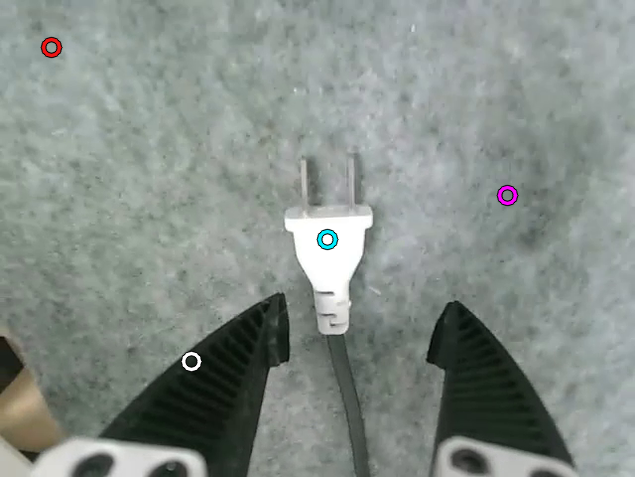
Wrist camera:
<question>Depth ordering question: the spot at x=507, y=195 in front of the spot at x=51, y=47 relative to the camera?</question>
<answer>Nope.</answer>
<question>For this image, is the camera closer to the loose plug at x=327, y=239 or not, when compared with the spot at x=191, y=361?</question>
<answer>Nope.</answer>
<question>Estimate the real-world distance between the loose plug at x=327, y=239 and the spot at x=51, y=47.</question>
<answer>0.089 m.</answer>
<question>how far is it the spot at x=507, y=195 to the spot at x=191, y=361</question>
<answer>0.105 m.</answer>
